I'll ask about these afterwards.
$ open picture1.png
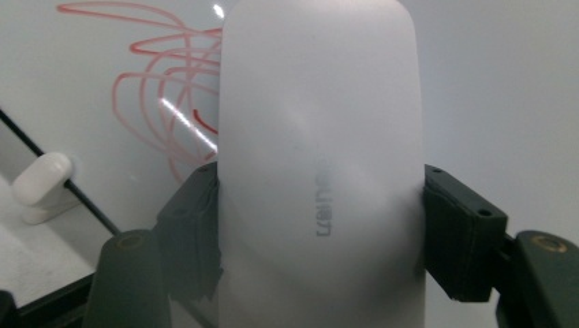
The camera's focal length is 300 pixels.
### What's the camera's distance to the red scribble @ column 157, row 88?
Roughly 11.7 cm.

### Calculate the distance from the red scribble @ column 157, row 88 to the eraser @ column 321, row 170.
approx 7.7 cm

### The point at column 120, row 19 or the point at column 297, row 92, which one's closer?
Looks like the point at column 297, row 92.

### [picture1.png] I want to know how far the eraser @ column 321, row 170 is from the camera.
Looks like 8.2 cm.

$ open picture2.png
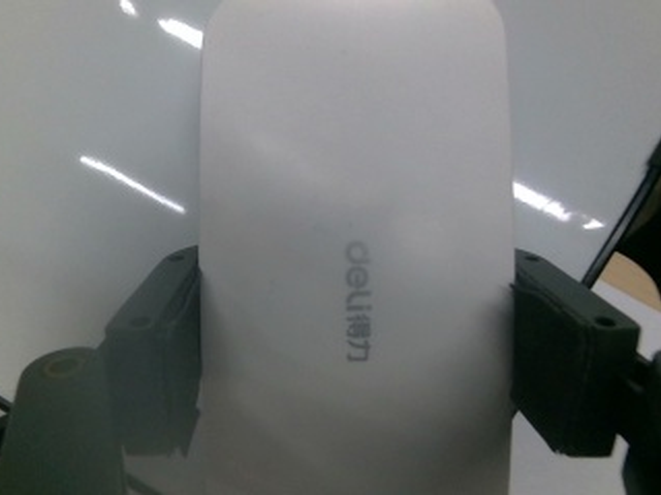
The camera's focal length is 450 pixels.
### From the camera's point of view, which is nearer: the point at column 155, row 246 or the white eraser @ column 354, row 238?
The white eraser @ column 354, row 238 is the nearer one.

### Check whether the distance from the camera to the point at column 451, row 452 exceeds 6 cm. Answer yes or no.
Yes

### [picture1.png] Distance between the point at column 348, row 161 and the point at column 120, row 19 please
It comes to 10.9 cm.

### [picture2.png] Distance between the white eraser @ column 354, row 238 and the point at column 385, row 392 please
Straight line: 2.9 cm.

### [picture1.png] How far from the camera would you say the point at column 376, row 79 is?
Somewhere near 8.5 cm.

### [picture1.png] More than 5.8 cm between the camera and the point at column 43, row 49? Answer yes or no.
Yes

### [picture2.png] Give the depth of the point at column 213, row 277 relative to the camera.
It's 8.2 cm away.

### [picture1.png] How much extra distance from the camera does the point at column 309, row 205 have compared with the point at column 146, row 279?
The point at column 309, row 205 is farther by 3.0 cm.

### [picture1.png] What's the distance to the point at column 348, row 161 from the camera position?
Roughly 8.2 cm.

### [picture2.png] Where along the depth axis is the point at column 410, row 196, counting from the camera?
I'd say 8.4 cm.

